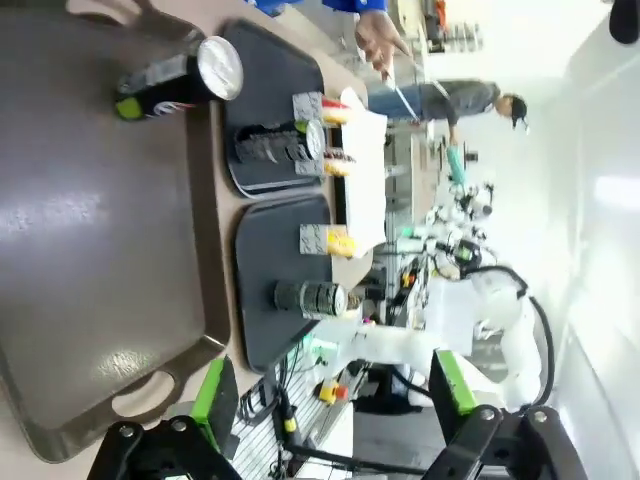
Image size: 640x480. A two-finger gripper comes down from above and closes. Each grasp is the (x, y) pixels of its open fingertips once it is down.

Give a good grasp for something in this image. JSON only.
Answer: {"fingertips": [[181, 34], [204, 118]]}

